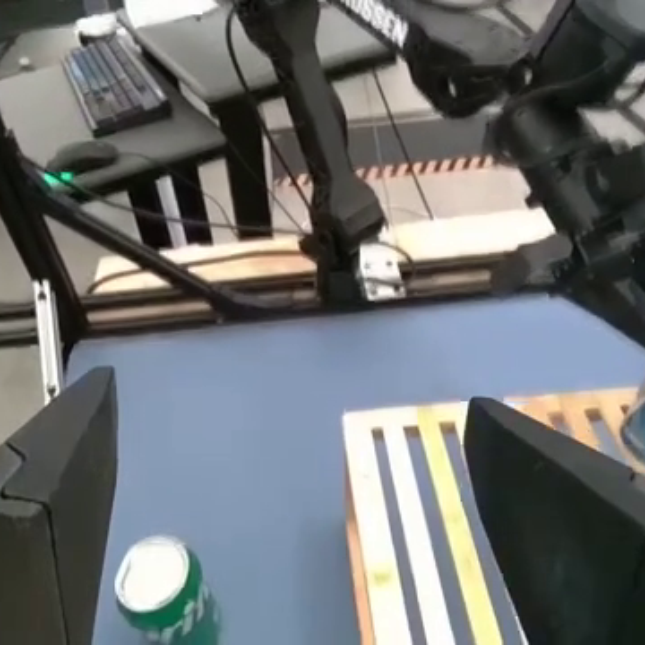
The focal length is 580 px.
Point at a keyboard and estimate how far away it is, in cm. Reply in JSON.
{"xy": [122, 99], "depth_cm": 110.3}
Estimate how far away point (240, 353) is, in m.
0.727
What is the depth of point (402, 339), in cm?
71.7
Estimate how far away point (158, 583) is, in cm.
40.8
